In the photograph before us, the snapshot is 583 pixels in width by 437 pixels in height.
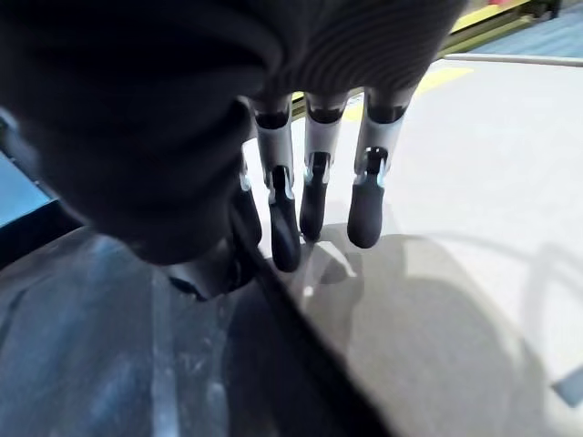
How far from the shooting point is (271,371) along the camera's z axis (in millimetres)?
102

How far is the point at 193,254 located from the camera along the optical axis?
0.078 metres

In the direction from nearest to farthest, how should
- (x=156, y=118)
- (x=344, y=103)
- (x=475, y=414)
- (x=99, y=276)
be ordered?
(x=156, y=118) < (x=475, y=414) < (x=344, y=103) < (x=99, y=276)

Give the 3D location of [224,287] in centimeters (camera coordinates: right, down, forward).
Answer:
(-1.8, 1.8, 9.5)

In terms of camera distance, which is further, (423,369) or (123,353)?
(123,353)

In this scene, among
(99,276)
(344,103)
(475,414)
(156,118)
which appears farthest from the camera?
(99,276)

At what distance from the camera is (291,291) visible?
0.406 feet

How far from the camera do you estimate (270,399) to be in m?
0.095

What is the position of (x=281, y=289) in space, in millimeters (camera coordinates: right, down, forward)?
(2, 25, 127)

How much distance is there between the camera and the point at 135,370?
0.124 meters

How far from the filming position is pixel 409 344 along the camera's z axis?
0.300ft

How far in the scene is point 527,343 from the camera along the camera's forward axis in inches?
3.17

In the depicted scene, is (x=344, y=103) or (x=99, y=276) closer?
(x=344, y=103)

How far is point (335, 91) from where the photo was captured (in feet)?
0.257

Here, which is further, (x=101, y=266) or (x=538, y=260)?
(x=101, y=266)

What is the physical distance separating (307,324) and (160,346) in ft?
0.224

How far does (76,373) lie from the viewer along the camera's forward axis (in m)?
0.130

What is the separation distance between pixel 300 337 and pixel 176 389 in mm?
52

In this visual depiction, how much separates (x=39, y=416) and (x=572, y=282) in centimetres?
20.7

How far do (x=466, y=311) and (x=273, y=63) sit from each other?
93 mm

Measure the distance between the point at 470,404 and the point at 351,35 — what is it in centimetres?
9.5

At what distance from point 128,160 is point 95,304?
0.142m

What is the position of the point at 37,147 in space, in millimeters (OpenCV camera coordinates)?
(-43, -15, 51)
